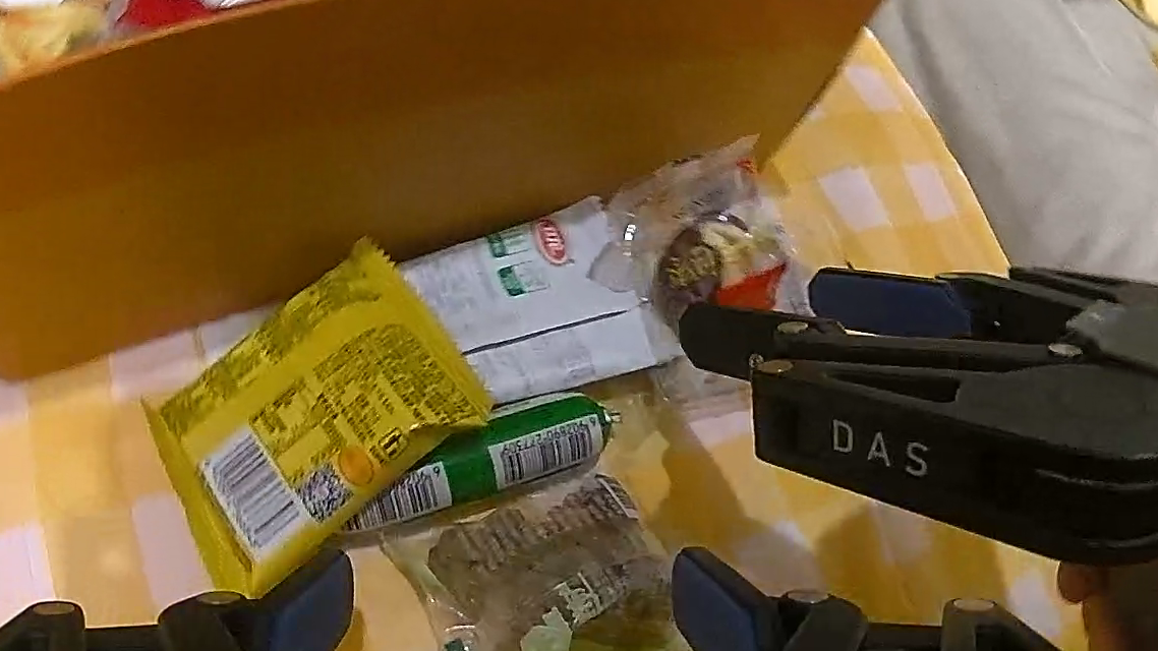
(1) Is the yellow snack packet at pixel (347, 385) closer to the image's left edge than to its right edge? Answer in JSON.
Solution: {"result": "yes"}
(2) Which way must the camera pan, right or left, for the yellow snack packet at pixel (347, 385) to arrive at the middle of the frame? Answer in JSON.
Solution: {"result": "left"}
